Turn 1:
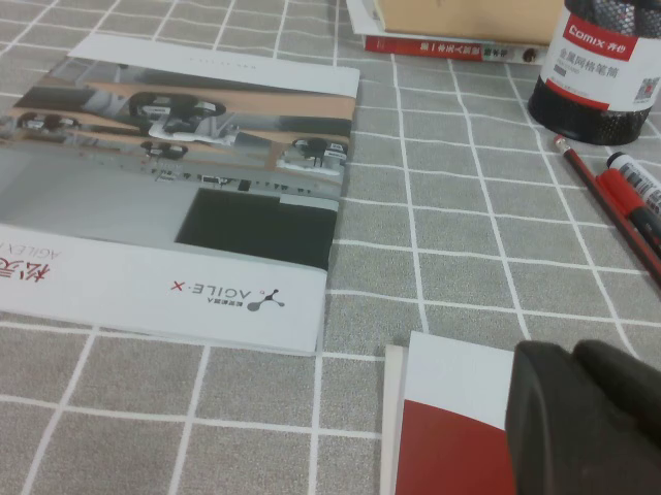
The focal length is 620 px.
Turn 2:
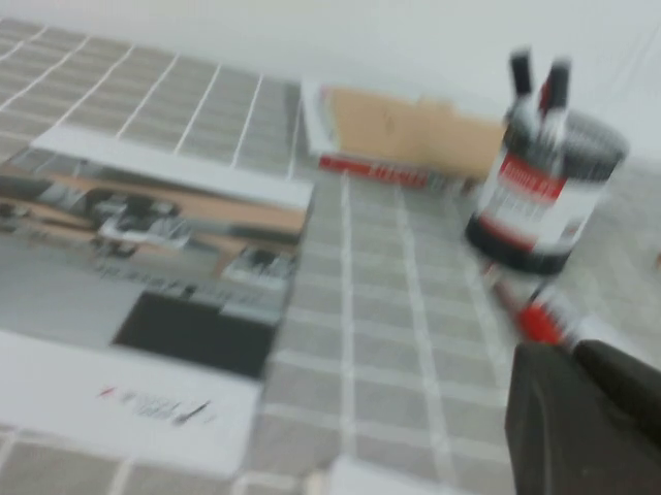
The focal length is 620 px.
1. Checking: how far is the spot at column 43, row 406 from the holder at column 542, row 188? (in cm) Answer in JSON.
{"estimate_cm": 34.3}
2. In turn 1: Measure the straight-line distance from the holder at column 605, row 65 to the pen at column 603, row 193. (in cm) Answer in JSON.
{"estimate_cm": 9.0}
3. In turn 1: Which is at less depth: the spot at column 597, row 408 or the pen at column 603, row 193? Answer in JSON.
{"estimate": "spot at column 597, row 408"}
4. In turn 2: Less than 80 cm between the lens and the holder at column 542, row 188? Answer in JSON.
{"estimate": true}
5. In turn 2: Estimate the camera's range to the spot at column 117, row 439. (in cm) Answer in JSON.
{"estimate_cm": 27.5}
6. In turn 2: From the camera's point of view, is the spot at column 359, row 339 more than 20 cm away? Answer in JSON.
{"estimate": true}
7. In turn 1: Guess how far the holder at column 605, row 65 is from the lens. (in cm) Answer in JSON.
{"estimate_cm": 41.2}
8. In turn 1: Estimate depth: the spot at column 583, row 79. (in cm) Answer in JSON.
{"estimate_cm": 42.4}
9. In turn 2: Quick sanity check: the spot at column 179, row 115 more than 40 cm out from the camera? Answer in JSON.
{"estimate": true}
